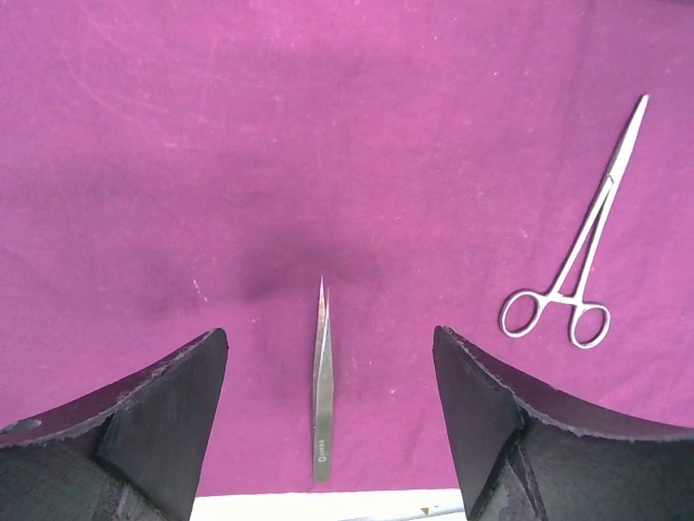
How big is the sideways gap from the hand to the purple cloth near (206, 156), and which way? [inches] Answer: Left 2.3 inches
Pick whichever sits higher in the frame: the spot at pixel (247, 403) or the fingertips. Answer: The fingertips
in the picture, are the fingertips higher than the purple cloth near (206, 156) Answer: No
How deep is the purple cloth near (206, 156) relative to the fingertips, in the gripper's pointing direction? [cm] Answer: 8.3 centimeters
